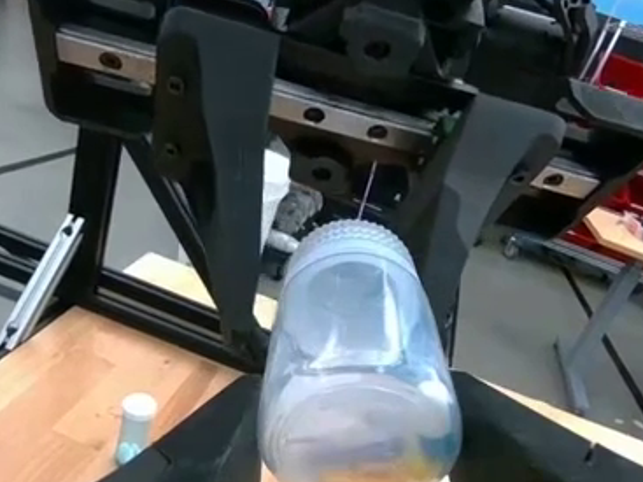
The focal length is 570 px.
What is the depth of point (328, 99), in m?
0.167
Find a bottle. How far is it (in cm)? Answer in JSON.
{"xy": [358, 407], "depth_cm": 8.7}
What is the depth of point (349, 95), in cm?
16.8
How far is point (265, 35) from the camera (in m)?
0.140
